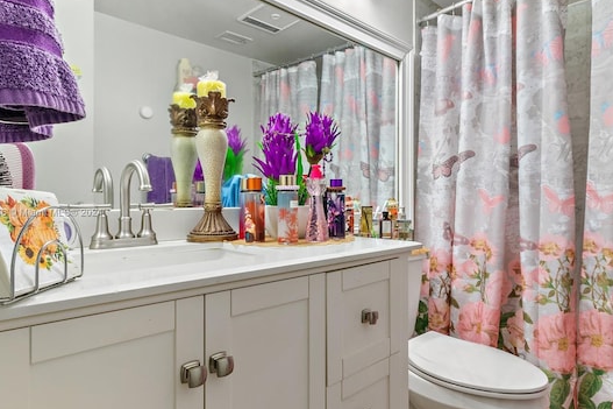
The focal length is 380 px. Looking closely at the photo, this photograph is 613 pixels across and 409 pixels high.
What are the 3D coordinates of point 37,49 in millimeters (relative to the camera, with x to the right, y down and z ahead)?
(-405, -234, 606)

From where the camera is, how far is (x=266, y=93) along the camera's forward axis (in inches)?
58.8

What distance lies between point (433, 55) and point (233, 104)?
1.18 m

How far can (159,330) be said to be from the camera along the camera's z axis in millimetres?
642

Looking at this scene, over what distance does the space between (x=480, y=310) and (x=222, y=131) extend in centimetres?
141

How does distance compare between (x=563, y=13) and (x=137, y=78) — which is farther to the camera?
(x=563, y=13)

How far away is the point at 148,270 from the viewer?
770 millimetres

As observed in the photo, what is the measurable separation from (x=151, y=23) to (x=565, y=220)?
5.57ft

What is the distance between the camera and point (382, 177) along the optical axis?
197 centimetres

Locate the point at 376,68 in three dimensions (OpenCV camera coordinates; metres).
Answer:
(0.35, -0.69, 1.93)

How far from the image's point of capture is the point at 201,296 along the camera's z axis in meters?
0.69

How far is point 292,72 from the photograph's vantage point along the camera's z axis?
1581 millimetres

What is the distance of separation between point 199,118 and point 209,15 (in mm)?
377

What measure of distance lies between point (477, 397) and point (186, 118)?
1.31m

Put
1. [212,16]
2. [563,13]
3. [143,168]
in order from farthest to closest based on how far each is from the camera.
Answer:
[563,13] → [212,16] → [143,168]

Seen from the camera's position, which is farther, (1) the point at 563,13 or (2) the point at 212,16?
(1) the point at 563,13

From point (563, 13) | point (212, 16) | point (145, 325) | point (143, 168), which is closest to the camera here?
point (145, 325)

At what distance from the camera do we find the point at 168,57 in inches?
49.1

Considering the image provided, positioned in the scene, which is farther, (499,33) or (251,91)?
(499,33)

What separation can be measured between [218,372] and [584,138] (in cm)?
186

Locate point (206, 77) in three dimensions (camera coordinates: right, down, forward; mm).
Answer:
(-334, -425, 1313)

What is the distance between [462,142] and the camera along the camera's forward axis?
1.82 metres

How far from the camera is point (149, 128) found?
1219 mm
